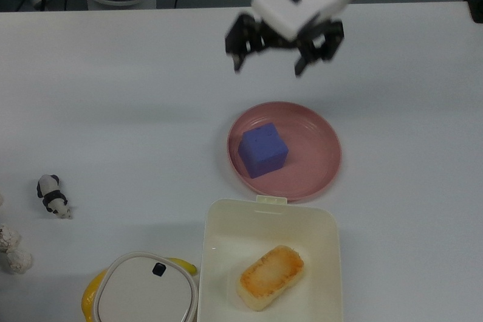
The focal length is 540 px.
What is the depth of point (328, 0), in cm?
58.5
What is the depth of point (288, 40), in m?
0.715
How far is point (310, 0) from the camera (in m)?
0.585
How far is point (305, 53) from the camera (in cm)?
73.3
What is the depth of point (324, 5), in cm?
58.6
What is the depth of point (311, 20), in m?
0.604
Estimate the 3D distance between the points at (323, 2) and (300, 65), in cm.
20.0
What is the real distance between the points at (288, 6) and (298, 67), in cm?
21.6
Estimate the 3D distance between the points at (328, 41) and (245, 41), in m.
0.111
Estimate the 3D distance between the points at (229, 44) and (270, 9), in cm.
13.9
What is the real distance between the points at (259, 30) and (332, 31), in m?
0.097
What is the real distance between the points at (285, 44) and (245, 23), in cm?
7.0
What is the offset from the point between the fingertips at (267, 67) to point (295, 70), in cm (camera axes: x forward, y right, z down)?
0.3, 4.3, 0.4
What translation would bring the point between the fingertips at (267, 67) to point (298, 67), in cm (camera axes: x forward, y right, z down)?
-0.3, 4.5, 0.2
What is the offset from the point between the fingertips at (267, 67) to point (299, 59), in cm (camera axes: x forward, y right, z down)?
-0.9, 4.5, -0.8
